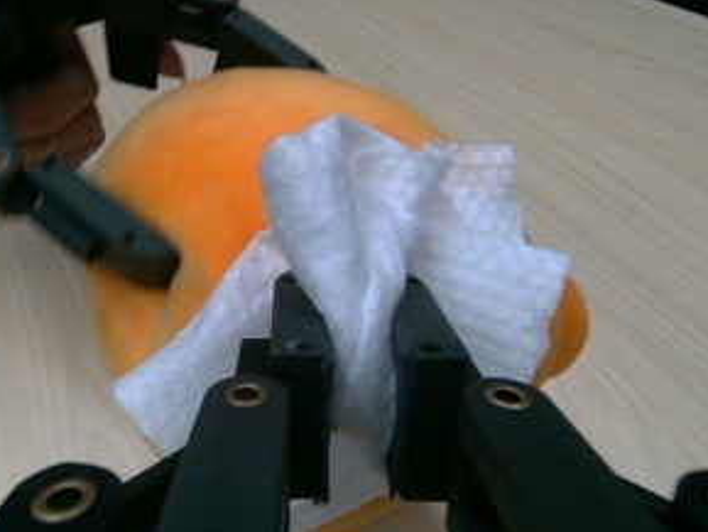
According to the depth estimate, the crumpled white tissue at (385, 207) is 97 mm from the camera.
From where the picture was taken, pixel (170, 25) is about 161 mm away.
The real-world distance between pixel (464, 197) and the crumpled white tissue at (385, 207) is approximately 26 mm.
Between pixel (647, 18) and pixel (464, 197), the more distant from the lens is pixel (647, 18).
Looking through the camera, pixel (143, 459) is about 193 mm away.
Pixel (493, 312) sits 102 mm from the camera.
